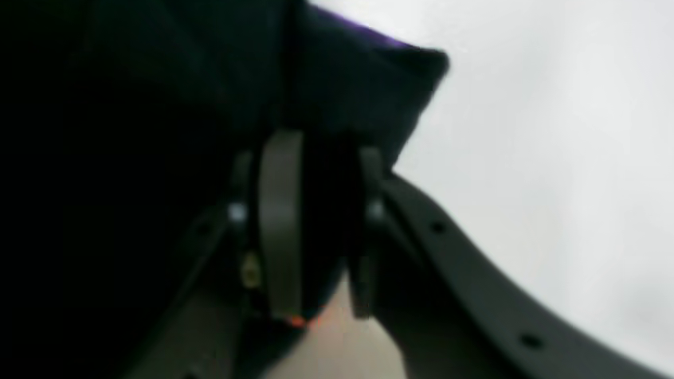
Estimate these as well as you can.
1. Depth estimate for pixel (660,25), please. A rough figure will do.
approx. 14 centimeters
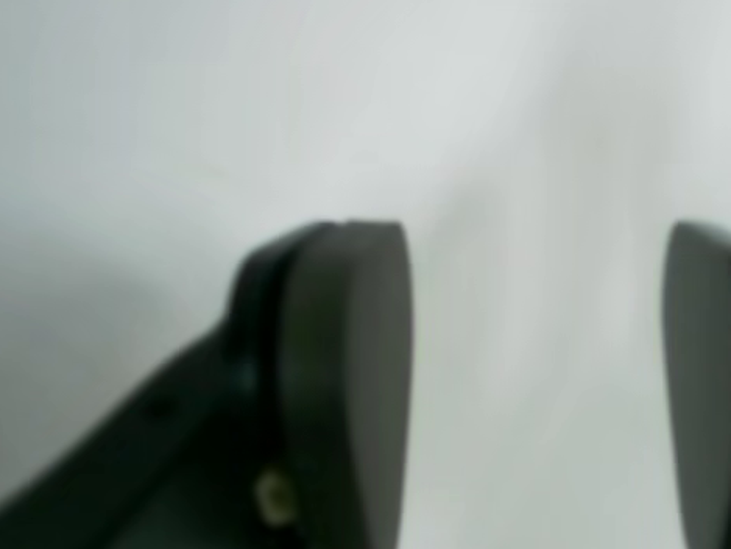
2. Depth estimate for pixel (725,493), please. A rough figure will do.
approx. 9 centimeters
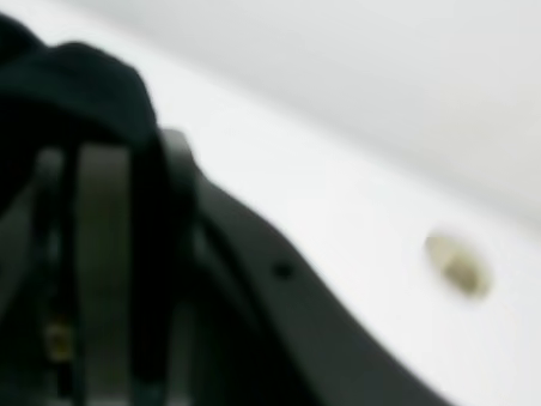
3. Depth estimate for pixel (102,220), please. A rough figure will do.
approx. 10 centimeters
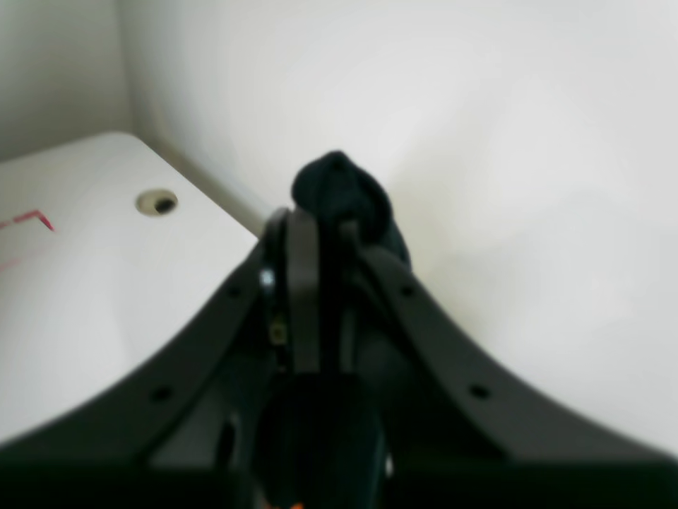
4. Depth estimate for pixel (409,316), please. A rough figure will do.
approx. 8 centimeters
